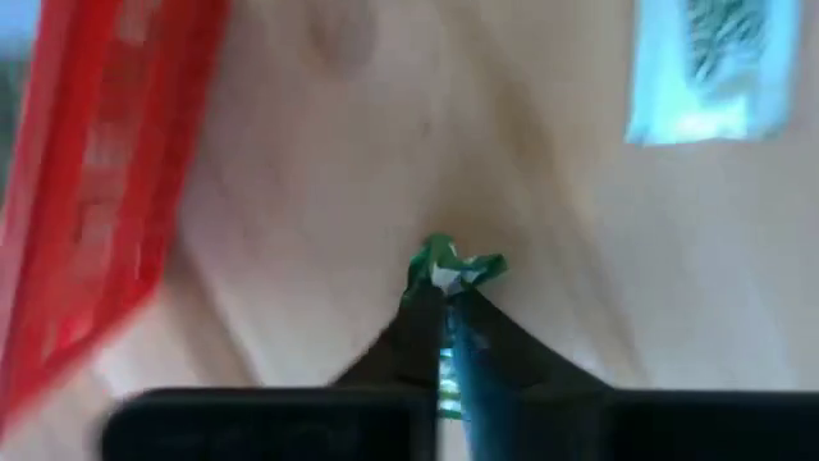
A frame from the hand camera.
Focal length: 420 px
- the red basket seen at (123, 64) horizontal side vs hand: Left
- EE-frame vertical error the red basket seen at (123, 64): Up: 6 cm
